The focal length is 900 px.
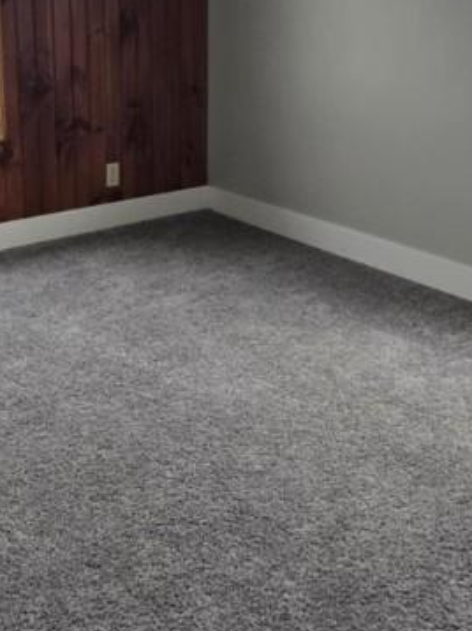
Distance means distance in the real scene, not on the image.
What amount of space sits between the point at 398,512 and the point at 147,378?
3.61 feet

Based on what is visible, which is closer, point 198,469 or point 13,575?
point 13,575

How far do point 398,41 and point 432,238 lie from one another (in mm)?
929

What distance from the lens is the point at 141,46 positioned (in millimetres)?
4787

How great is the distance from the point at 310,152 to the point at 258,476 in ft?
7.83

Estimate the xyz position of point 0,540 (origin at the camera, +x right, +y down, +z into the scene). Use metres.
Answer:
(-0.60, 0.57, 2.40)

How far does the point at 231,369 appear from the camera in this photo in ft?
10.9

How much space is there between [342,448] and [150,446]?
59 centimetres

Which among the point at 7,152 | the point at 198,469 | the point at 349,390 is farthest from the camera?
the point at 7,152

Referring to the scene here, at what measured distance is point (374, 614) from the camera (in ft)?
7.06

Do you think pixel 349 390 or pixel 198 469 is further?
pixel 349 390

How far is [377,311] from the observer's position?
3877 millimetres

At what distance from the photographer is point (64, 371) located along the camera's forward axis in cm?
330

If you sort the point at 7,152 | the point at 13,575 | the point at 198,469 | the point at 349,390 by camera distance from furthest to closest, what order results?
the point at 7,152, the point at 349,390, the point at 198,469, the point at 13,575

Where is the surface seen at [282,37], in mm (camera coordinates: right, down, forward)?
(246, -1466, 4594)

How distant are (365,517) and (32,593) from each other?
0.88 metres

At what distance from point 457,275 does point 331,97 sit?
1.12m

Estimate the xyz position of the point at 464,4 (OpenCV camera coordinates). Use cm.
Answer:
(98, -133, 369)

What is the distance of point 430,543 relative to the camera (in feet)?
7.87

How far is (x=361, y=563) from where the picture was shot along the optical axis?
232cm

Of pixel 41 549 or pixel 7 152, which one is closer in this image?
pixel 41 549

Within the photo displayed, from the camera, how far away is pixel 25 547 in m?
2.37

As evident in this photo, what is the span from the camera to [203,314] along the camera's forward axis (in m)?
3.82
